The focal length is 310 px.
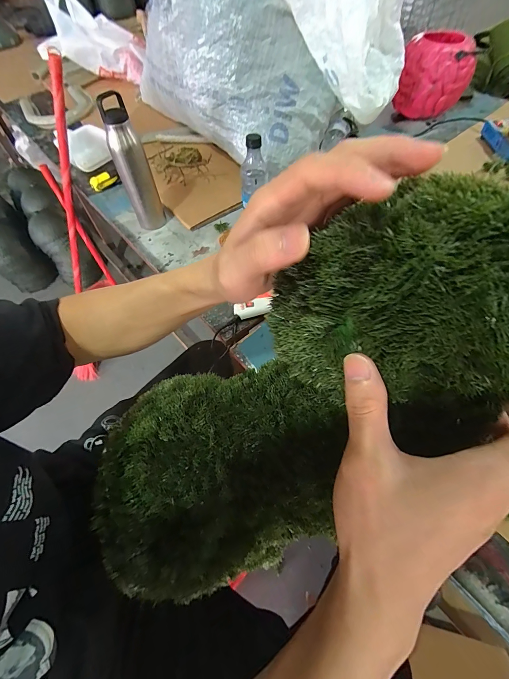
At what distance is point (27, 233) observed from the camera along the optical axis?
149.9 centimetres

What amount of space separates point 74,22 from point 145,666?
167.7 centimetres

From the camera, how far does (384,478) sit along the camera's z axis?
0.16 meters

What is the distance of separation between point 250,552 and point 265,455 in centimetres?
11.4

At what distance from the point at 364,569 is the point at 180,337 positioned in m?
1.25

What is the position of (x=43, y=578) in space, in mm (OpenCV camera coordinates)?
(-216, 246, 315)

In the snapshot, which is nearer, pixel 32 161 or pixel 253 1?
pixel 253 1

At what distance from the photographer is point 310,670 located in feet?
0.52

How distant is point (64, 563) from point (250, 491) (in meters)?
0.25

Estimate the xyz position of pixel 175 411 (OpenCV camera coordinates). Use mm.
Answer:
(-86, 79, 335)

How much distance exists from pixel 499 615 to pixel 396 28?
3.886ft

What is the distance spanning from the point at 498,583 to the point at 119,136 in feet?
2.82

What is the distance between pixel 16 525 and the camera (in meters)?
0.28

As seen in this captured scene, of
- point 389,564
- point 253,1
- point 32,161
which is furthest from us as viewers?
point 32,161

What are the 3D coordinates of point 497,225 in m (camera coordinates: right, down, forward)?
(0.116, -0.055, 0.147)

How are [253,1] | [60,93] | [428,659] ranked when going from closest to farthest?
[253,1], [60,93], [428,659]

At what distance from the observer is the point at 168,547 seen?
284 mm

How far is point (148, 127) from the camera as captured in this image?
3.601 ft

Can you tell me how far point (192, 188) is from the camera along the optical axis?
772 mm

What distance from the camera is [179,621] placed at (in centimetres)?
39.8

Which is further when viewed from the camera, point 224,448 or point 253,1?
point 253,1

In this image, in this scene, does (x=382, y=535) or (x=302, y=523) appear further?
(x=302, y=523)

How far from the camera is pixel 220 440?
11.75 inches
